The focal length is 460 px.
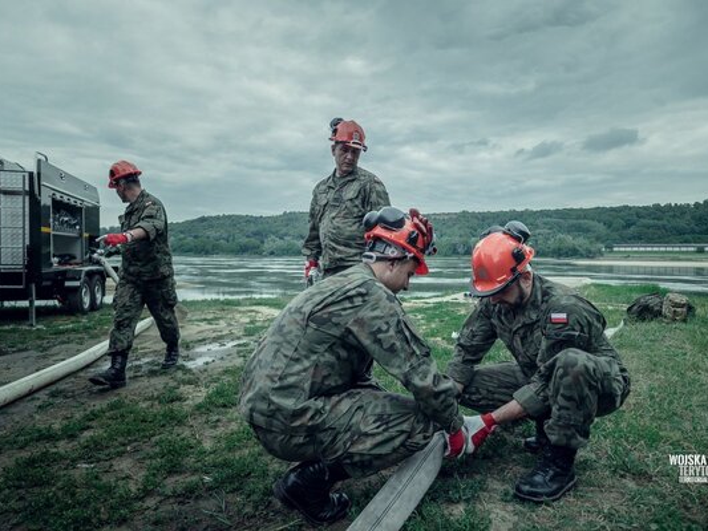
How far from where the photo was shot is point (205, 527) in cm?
259

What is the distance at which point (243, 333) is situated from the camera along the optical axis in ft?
27.2

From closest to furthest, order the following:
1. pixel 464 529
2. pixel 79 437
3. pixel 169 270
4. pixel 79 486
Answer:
pixel 464 529 → pixel 79 486 → pixel 79 437 → pixel 169 270

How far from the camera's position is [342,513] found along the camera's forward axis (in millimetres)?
2646

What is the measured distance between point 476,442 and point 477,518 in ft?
1.94

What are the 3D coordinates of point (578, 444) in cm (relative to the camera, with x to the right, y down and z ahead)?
(135, 107, 279)

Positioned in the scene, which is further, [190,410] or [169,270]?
[169,270]

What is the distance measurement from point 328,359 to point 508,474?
62.7 inches

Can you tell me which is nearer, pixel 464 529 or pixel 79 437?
pixel 464 529

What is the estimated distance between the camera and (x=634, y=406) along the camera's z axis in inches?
164

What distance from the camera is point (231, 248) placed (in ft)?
238

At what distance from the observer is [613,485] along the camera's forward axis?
291 cm

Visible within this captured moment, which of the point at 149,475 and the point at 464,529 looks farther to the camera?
the point at 149,475

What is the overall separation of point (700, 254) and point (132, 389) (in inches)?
2618

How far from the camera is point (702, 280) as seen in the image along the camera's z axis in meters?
22.0

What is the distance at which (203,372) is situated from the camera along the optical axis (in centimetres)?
574

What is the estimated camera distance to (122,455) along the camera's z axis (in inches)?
137

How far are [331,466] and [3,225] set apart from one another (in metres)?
9.07

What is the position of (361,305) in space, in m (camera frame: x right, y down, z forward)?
(0.04, 0.21, 2.36)

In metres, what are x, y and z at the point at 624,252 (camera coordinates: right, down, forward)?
(36.88, -1.70, 63.23)

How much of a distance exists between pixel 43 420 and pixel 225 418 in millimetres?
1670

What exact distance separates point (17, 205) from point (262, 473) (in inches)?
332

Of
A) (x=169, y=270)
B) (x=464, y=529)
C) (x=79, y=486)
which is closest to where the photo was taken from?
(x=464, y=529)
